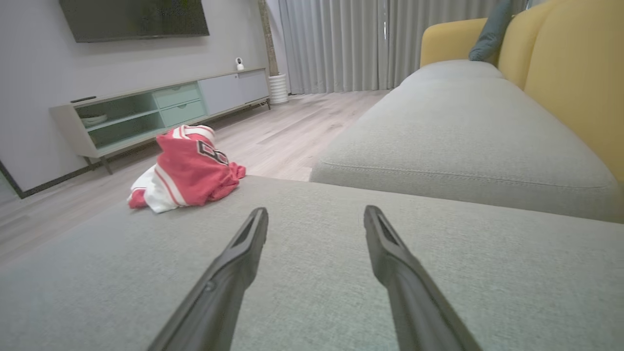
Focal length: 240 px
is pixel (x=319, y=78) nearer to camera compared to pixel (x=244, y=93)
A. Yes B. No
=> B
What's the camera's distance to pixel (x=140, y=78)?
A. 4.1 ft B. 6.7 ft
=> B
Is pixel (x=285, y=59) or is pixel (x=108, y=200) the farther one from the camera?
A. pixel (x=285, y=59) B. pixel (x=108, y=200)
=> A
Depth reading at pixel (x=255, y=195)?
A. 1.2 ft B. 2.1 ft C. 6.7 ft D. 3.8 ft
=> A
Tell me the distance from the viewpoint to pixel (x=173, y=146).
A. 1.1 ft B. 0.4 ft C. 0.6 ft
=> A
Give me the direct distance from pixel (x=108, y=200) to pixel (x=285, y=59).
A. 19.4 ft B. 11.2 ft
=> B
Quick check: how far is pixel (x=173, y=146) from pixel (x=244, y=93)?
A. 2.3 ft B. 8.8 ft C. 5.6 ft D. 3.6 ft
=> B
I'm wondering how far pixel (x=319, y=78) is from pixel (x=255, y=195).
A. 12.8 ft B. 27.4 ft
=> A
